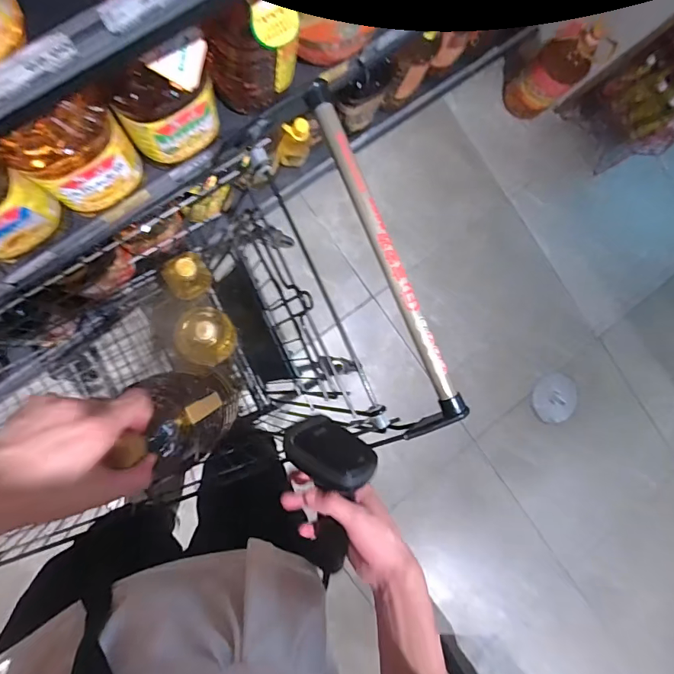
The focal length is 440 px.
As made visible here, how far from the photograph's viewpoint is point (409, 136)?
140.5cm

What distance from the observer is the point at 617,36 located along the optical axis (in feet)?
3.841

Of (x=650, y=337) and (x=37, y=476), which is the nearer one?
(x=37, y=476)

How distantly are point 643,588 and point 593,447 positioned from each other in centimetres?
50.6

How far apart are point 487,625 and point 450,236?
1.294 metres

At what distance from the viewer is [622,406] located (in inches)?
57.68

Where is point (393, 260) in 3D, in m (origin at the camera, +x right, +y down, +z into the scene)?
(0.071, -0.096, 0.548)

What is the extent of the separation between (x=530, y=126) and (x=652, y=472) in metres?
1.218

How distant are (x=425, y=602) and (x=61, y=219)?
2.610 ft

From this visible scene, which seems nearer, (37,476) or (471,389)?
(37,476)

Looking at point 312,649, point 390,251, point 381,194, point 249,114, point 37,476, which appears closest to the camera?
point 37,476

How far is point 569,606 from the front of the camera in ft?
4.858

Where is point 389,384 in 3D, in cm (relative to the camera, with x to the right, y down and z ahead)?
(16.8, 15.1, 139.3)

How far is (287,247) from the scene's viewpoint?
1288mm

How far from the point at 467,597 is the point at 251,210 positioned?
1.392 m

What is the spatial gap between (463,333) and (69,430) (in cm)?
132.7

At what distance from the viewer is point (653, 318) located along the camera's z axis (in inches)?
60.22

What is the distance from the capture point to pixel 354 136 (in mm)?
1208

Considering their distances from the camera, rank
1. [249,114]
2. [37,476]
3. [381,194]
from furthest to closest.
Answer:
[381,194] → [249,114] → [37,476]

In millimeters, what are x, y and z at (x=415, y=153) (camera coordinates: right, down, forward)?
(254, -596, 1426)

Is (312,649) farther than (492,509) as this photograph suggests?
No

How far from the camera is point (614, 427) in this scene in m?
1.464

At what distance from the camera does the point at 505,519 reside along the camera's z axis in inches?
58.07
